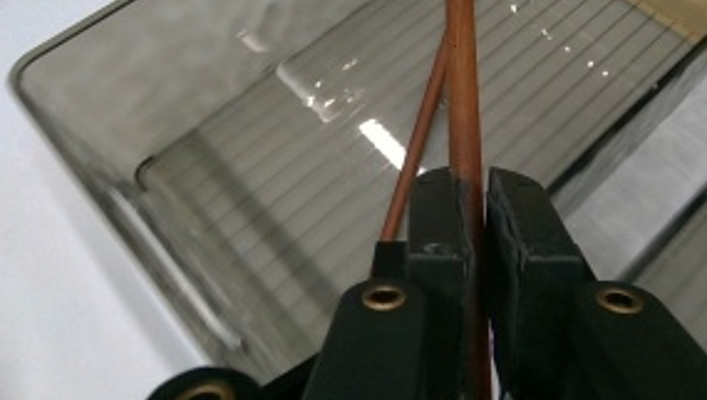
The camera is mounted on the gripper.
**Using depth, how far is pixel (628,18) from pixel (132,393)?**
27.6 cm

**How far apart are pixel (18,11) and pixel (293,272) in real space, point to point?**
22.4 cm

**What distance separates pixel (18,11) from the camera?**
31.2 cm

**Tell me if pixel (132,393) is beyond 30 cm from the camera. Write 1 for yes and 0 for no.**
0

**Between pixel (341,272) and pixel (271,277), how far is it?**
2.9 cm

**What's the depth to pixel (293,272)?**
22.7 cm

**What depth does the camera see pixel (271,277) at?**
22.8 cm

**Tell me which of pixel (341,272) and pixel (549,311) is more distant from the lens.**
pixel (341,272)

